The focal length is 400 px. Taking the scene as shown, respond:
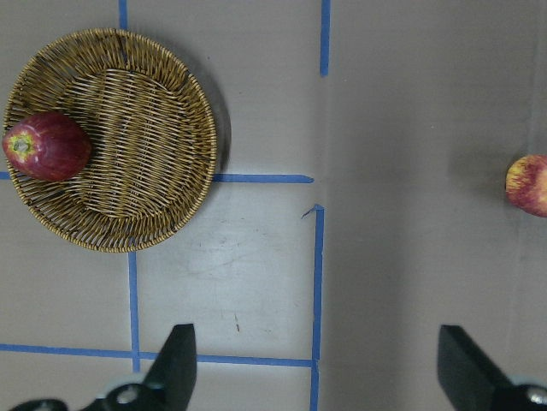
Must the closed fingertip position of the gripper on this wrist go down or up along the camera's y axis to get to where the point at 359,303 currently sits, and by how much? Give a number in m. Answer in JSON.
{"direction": "down", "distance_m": 0.085}

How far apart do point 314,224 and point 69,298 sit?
1.106 ft

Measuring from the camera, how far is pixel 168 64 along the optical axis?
17.36 inches

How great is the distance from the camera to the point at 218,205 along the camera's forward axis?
0.49 metres

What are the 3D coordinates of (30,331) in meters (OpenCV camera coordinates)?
(-0.338, 0.171, 0.537)

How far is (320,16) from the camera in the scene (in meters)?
0.45

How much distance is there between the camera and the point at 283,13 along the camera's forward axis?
45.4 centimetres

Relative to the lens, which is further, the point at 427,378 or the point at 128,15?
the point at 427,378

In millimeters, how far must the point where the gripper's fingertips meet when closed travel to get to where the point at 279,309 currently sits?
362

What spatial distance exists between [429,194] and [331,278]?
156 millimetres

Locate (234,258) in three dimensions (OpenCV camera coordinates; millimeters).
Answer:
(-58, 67, 502)

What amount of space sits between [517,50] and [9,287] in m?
0.69

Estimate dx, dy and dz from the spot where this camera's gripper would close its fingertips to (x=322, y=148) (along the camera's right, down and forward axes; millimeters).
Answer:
(38, -106, 315)

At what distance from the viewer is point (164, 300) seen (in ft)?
1.70

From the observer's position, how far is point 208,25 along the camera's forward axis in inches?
18.16

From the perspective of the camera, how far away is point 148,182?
48.7cm

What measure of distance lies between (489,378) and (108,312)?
0.51 m

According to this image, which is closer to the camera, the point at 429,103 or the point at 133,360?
the point at 429,103

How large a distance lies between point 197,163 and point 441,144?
0.942ft

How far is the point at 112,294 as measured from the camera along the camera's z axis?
20.49 inches

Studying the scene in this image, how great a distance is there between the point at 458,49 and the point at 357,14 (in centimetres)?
12.0

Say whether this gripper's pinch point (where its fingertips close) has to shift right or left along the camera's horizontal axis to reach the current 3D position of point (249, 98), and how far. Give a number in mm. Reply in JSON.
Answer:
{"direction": "left", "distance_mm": 48}

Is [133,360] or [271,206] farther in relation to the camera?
[133,360]

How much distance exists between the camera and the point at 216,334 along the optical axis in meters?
0.52

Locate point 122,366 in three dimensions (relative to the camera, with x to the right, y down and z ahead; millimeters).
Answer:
(-212, 217, 535)
